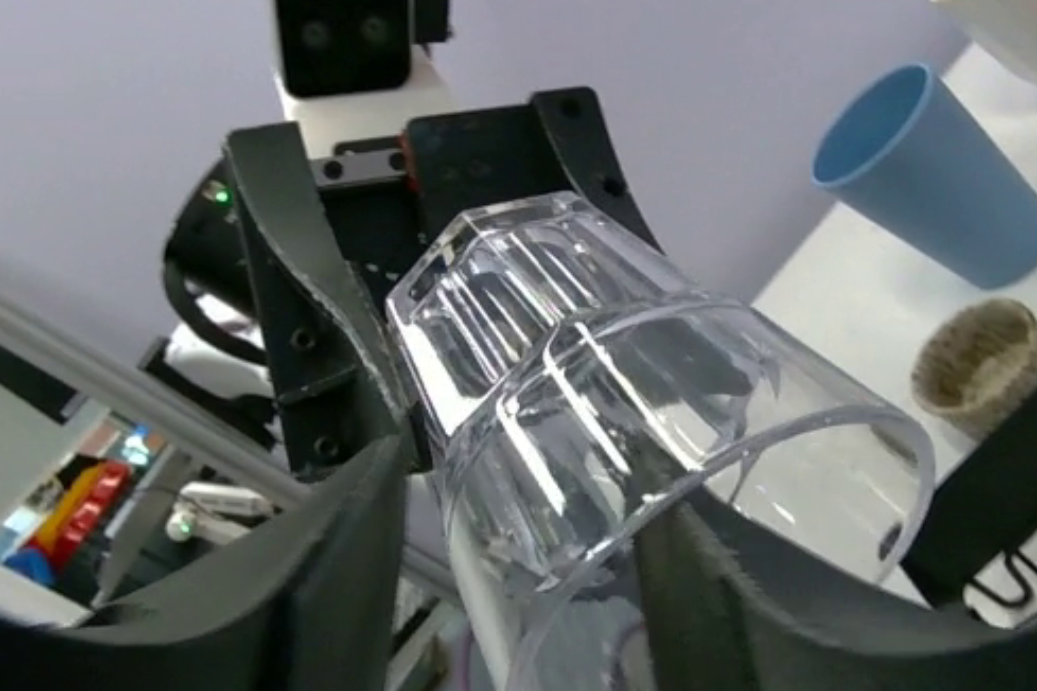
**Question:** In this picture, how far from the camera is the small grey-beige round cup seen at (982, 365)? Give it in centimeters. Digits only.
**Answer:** 46

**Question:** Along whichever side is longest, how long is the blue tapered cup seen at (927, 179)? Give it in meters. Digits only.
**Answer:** 0.14

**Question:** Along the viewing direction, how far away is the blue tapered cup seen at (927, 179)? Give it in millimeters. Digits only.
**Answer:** 454

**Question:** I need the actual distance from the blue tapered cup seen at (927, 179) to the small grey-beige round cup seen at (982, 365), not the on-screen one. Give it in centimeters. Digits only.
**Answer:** 11

